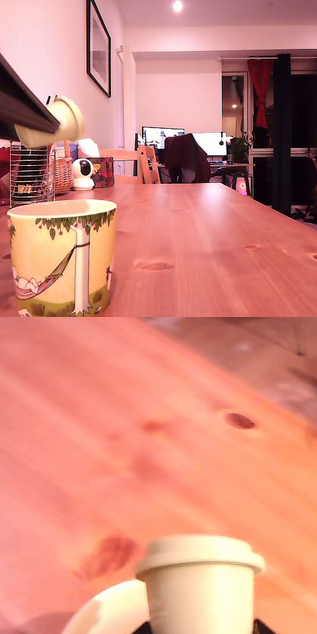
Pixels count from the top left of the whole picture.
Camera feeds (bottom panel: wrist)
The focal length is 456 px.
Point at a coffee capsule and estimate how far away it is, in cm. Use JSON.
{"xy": [201, 626], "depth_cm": 11.3}
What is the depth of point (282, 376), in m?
1.796
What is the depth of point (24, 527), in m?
0.305
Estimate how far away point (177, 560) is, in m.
0.112
